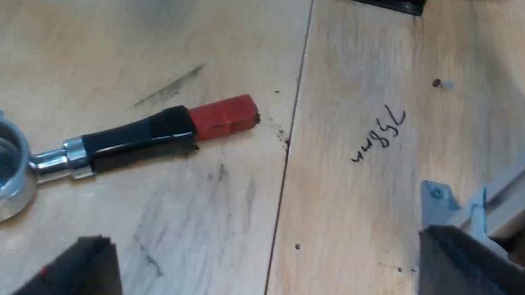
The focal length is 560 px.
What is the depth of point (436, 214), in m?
0.396
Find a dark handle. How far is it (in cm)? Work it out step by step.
Location: (166, 132)
Opposite edges: (88, 156), (194, 126)
Span in pixels = sqrt((194 - 88)^2 + (156 - 126)^2) = 110 px
True span ≈ 7.0 cm
Depth = focal length * true span / span in pixels = 560 * 7.0 / 110 = 35.6 cm
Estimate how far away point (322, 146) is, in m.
0.413
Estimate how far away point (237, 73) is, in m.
0.438
